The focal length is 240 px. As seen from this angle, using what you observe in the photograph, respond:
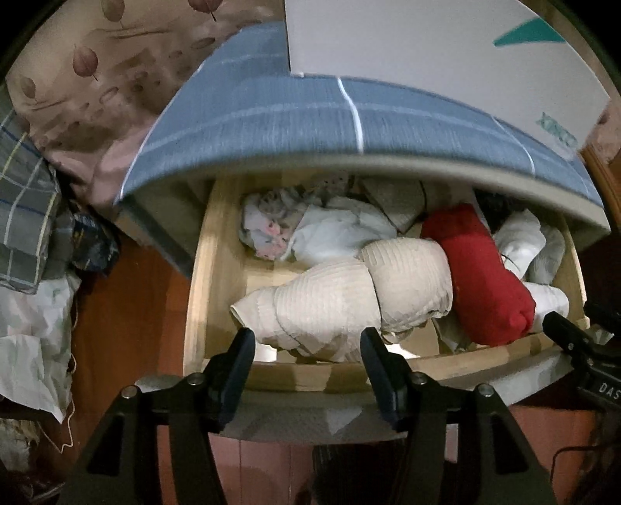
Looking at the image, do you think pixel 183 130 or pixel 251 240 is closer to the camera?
pixel 183 130

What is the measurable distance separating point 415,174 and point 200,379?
0.13 meters

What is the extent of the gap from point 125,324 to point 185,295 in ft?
0.74

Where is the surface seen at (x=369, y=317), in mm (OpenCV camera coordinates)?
(38, 30, 140)

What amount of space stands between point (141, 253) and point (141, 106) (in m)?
0.42

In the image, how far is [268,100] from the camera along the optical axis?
0.352ft

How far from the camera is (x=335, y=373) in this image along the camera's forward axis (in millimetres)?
132

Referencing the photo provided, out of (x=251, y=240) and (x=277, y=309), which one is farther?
(x=251, y=240)

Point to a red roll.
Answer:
[481, 280]

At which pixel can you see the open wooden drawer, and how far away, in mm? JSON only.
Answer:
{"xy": [217, 272], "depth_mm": 157}

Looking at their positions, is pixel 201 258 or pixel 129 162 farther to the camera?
pixel 129 162

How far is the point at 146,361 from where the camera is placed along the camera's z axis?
0.47 metres

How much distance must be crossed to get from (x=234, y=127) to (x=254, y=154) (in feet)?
0.07

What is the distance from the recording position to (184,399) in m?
0.06

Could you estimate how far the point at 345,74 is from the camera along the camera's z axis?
11.5 cm

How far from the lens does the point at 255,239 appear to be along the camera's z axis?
0.619 feet

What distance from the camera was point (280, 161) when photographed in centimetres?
9.5

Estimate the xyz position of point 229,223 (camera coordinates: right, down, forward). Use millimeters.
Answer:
(-60, -34, 178)

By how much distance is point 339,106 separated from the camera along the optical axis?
0.10 m
